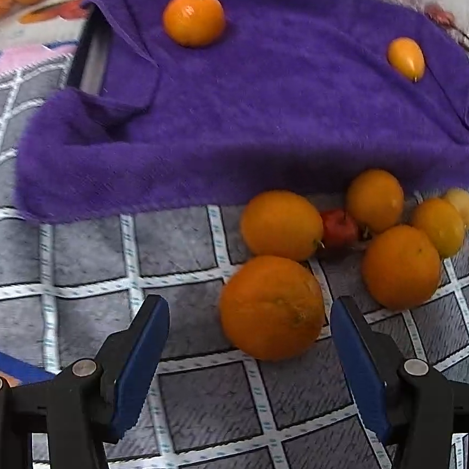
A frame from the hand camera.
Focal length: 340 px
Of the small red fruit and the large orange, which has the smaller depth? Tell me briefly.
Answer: The large orange is closest.
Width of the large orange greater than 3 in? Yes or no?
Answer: no
